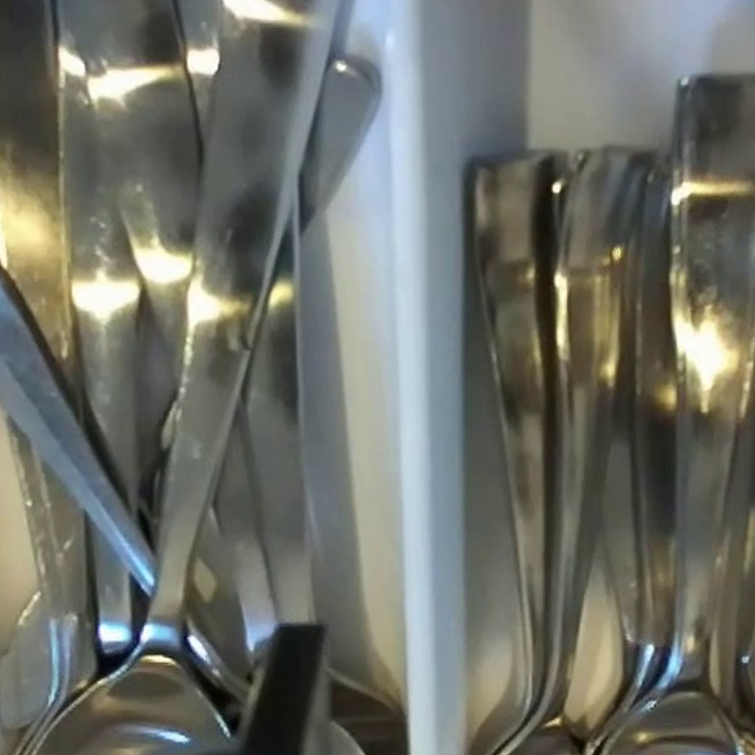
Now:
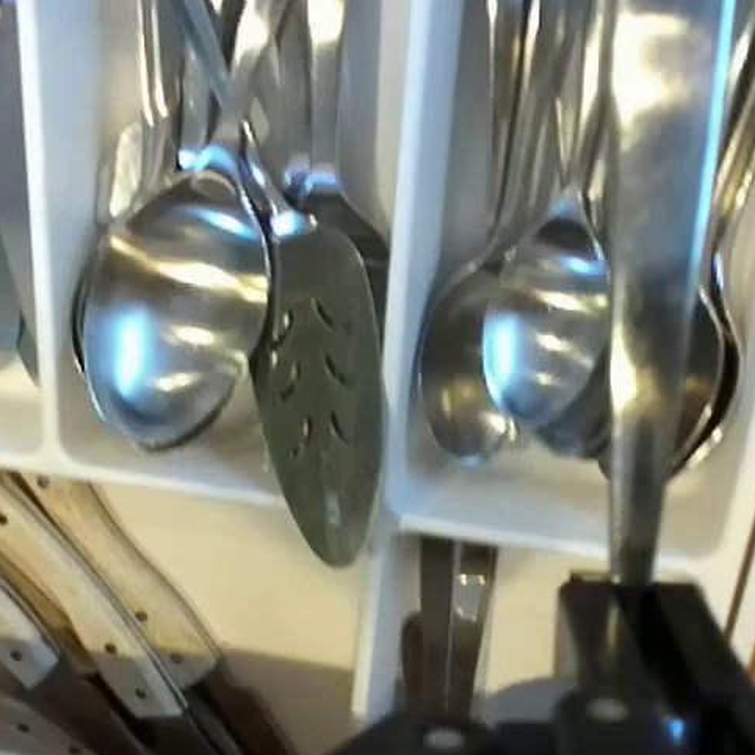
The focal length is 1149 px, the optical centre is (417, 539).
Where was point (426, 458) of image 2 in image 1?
out of view
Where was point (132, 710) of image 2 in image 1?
out of view
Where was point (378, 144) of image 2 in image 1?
[366, 592]
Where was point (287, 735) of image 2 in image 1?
out of view
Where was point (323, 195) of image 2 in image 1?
hidden
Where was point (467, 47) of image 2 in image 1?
[473, 474]
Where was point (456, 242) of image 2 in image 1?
[489, 701]
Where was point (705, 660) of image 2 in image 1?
on the gripper
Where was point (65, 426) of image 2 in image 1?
out of view
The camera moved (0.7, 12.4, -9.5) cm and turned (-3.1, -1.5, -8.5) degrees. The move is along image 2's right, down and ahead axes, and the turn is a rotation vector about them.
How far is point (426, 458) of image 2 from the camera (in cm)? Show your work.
Same point in image 1: out of view, so can't triangulate
Depth by eye ≈ 39.8 cm
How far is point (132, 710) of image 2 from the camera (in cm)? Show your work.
Same point in image 1: out of view, so can't triangulate
Depth by eye ≈ 47.3 cm
